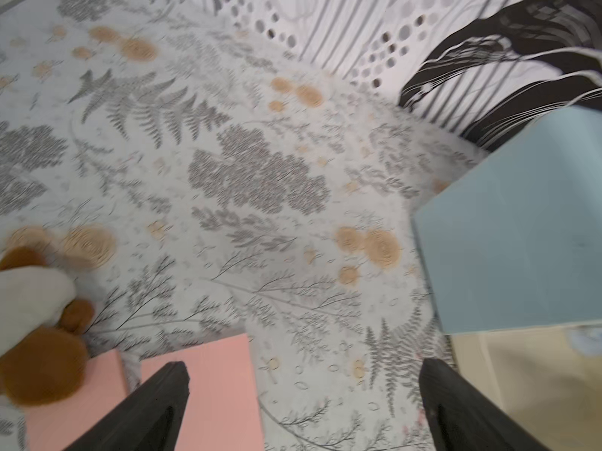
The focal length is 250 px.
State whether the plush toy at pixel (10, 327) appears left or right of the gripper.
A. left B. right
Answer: A. left
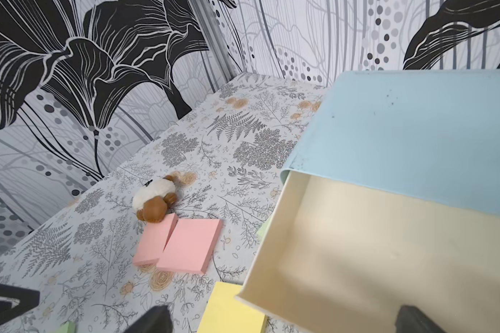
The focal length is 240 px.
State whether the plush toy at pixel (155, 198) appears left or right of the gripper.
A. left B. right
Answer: A. left
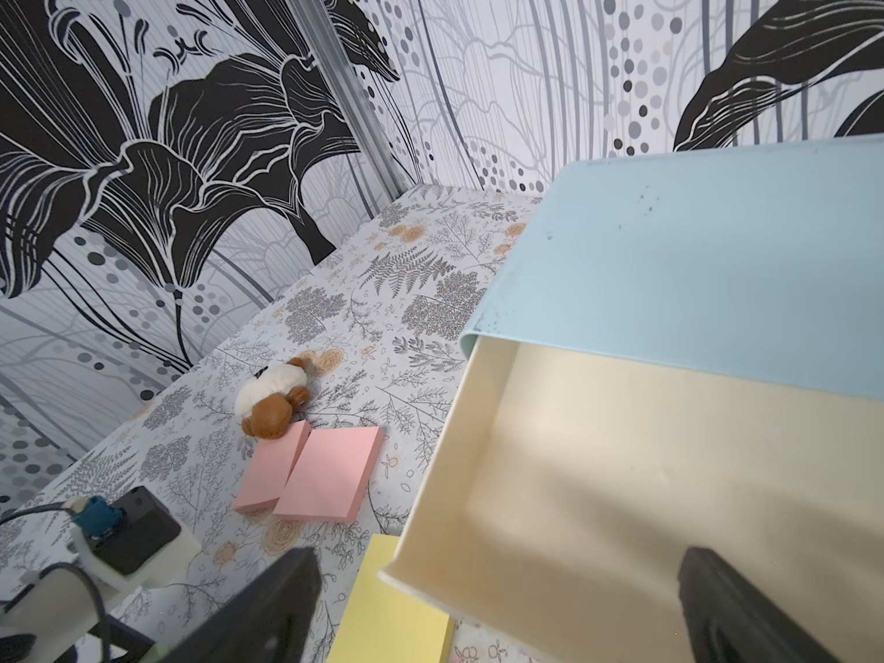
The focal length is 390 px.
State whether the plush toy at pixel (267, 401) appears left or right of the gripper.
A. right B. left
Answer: B. left
